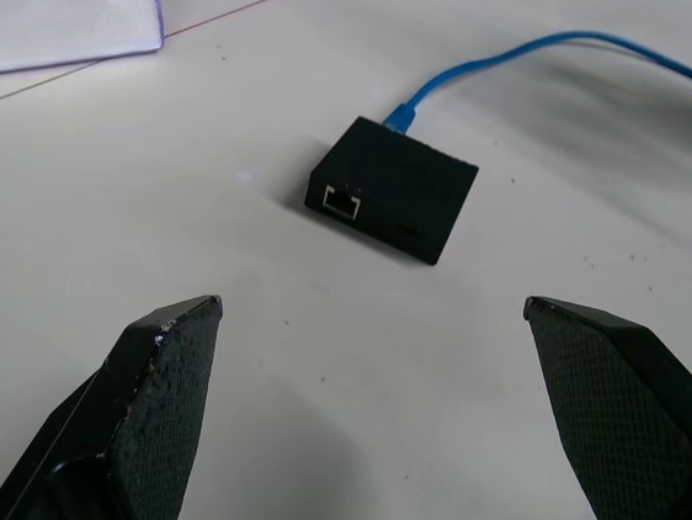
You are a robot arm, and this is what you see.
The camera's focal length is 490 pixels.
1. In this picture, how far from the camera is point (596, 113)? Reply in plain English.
The depth is 26.1 centimeters.
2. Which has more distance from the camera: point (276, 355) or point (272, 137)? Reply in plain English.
Point (272, 137) is deeper.
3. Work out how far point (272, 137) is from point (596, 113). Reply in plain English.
I get 17.5 centimeters.
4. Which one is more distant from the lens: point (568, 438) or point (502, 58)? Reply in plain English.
I think point (502, 58).
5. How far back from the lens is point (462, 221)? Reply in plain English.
19.2 centimeters from the camera.
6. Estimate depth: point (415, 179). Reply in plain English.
18.0 centimeters.
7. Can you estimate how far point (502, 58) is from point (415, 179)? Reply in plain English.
Close to 14.8 centimeters.
